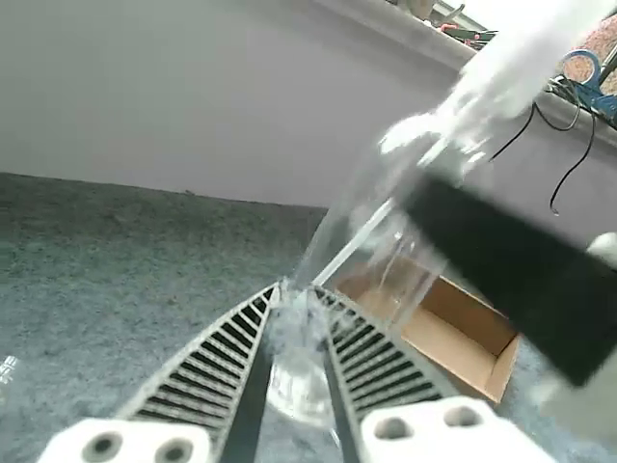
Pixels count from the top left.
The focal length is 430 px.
In the actual world, point [508, 241] is how far from point [486, 184]? (in mm) Return JSON.
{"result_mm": 665}
In the actual world, point [218, 251] is how far from point [221, 284]? (in mm) Return JSON.
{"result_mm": 52}
In the actual world, point [58, 208] is how far from point [347, 352]? (in mm) Return JSON.
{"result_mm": 365}
